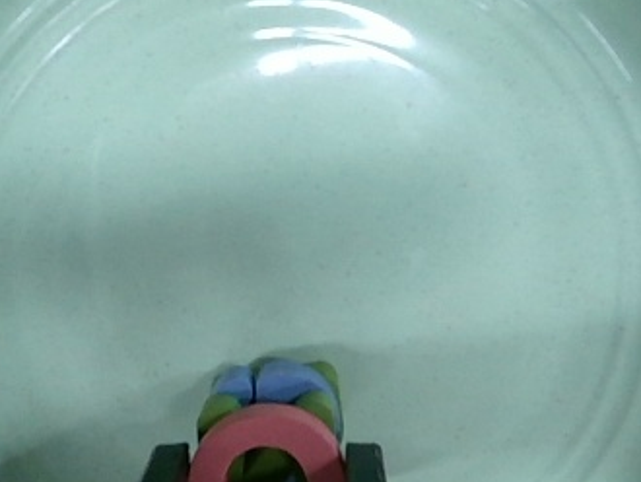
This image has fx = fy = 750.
Checking: how far is the spot at 243,162 from my camera right now?
17.1 cm.
Please estimate how far the spot at 247,471 lies from the spot at 601,313.
8.9 cm.
I need the actual distance from the spot at 636,298 to the spot at 78,158, not the on-screen one.
13.2 cm.
So how far away from us is the spot at 445,308 in this picture?
17.9 cm.
